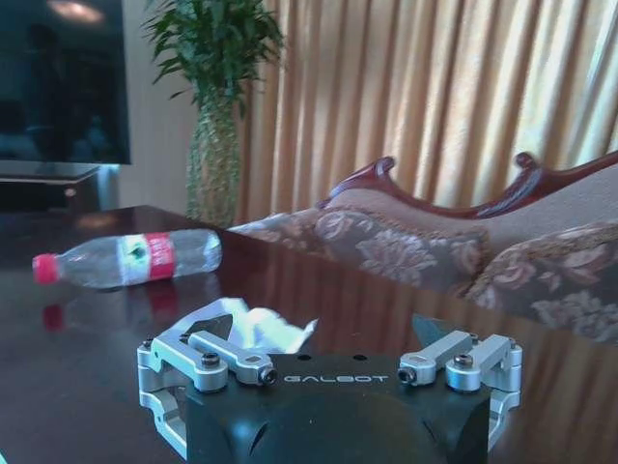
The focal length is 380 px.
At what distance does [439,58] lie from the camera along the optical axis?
2.030 m

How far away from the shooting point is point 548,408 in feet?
1.015

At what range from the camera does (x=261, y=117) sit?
9.081 feet

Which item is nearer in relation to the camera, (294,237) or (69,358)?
(69,358)

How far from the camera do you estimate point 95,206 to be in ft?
7.948

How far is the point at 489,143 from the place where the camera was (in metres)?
1.975

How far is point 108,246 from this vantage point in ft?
1.462

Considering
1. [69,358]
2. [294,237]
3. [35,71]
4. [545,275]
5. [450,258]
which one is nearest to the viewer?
[69,358]

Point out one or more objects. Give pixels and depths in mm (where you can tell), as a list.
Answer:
- wad (262, 329)
- bottle (129, 260): 446 mm

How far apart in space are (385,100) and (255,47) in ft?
2.670

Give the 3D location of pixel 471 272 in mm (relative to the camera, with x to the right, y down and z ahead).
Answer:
(614, 140, 1385)

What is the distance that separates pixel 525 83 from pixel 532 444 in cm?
202.2

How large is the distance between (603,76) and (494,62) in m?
0.464

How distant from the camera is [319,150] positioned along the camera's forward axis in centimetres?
258.1

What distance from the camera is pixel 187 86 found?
111.78 inches

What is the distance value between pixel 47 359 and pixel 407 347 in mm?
334

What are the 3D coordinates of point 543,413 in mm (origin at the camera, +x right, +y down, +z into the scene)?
(193, 145, 303)

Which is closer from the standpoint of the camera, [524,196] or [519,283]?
[519,283]
